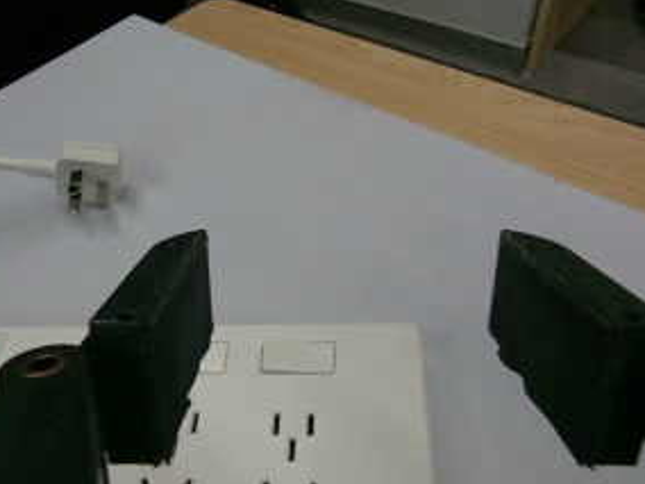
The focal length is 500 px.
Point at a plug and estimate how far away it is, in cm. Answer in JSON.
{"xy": [89, 185], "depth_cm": 28.9}
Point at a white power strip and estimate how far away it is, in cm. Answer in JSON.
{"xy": [303, 432], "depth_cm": 17.8}
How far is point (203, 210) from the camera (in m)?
0.292
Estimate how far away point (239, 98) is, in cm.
36.0
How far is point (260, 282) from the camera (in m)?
0.253
